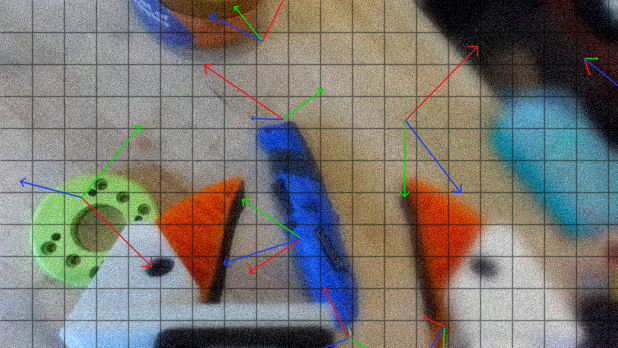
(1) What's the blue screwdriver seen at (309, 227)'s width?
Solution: 5.4 centimeters.
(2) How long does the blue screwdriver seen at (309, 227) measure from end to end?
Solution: 20.4 centimeters.
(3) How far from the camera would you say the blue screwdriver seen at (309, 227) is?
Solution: 32.9 centimeters.
